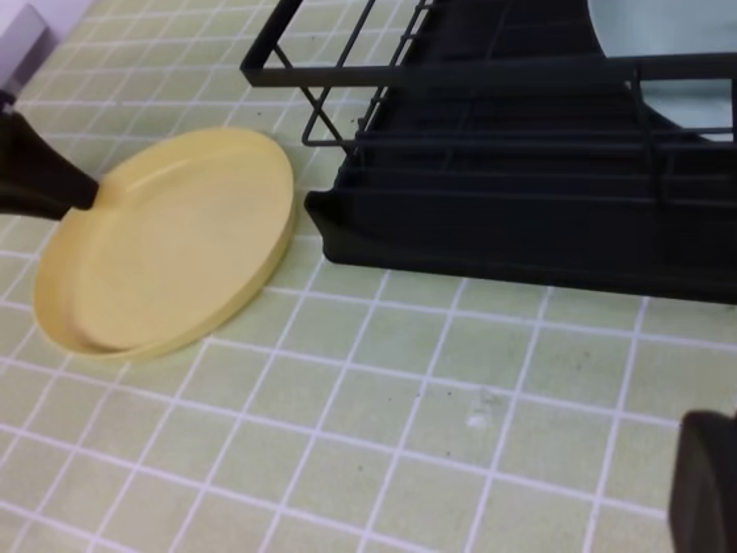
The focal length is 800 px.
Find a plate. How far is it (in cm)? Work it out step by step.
Pixel: (186, 233)
Endpoints: (67, 348), (272, 142)
Apparent size = sqrt((272 - 67)^2 + (348 - 142)^2) = 291 px
Real size ≈ 18.4 cm
Depth = focal length * real size / apparent size = 800 * 18.4 / 291 = 50.6 cm
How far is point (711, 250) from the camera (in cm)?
38.4
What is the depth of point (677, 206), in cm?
40.3
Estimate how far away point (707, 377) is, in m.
0.36
